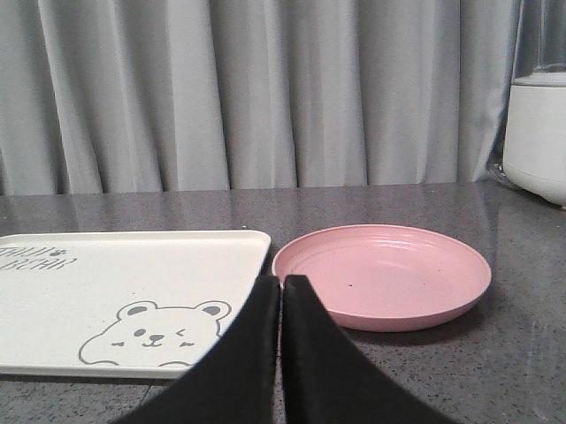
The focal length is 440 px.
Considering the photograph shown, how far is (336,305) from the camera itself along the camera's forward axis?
0.390m

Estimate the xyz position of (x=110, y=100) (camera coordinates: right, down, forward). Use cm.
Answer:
(-31.9, -18.4, 81.8)

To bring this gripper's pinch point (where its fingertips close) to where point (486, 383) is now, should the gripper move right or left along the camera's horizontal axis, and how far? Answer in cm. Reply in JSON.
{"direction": "right", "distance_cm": 13.8}

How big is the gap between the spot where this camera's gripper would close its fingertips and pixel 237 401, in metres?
0.058

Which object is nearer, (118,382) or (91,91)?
(118,382)

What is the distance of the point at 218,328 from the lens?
370 mm

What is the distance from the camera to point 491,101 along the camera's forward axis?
74.4 centimetres

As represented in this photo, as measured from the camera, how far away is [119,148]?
0.846m

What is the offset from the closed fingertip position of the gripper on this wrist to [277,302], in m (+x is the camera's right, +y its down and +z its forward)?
(-0.001, -0.006, -0.021)

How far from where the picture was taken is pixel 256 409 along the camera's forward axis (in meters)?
0.061

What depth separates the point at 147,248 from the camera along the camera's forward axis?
55.1 cm

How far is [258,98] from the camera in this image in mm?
787

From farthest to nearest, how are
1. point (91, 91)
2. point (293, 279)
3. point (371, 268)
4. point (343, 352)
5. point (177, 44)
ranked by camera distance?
point (91, 91) → point (177, 44) → point (371, 268) → point (293, 279) → point (343, 352)

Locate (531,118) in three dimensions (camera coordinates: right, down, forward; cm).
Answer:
(35.1, -11.3, 61.9)

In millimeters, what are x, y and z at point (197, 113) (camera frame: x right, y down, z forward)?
(-151, -154, 786)

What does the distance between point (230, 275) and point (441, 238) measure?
0.752 ft

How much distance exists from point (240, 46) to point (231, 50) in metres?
0.017

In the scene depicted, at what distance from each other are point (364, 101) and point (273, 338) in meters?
0.726

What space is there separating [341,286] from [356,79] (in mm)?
435

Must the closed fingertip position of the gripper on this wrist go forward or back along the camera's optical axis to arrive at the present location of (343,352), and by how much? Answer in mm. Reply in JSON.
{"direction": "back", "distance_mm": 41}

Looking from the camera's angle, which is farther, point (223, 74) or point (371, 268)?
point (223, 74)

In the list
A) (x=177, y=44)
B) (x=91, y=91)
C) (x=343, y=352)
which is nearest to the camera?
(x=343, y=352)

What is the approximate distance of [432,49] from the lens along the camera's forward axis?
723 millimetres

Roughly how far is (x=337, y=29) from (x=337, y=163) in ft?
0.754

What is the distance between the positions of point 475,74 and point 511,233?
0.328 metres

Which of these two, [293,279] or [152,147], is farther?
[152,147]

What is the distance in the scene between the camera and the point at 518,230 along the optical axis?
21.66 inches
